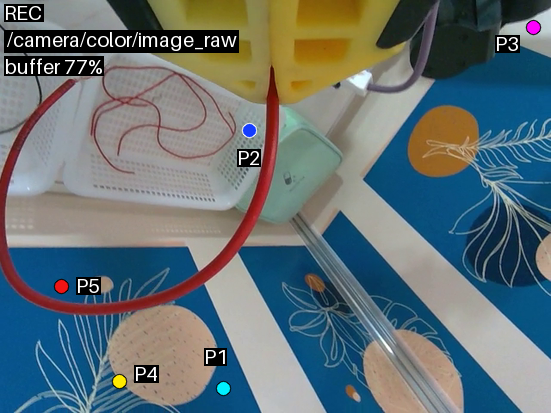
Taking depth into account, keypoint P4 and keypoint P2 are 50.5 centimetres apart.
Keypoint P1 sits 52.9 centimetres from the camera.
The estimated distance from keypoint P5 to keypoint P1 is 30.2 centimetres.
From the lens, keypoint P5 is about 53.0 centimetres away.
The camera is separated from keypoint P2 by 72.0 centimetres.
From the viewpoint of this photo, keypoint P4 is 46.2 centimetres away.
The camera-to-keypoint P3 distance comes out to 64.2 centimetres.
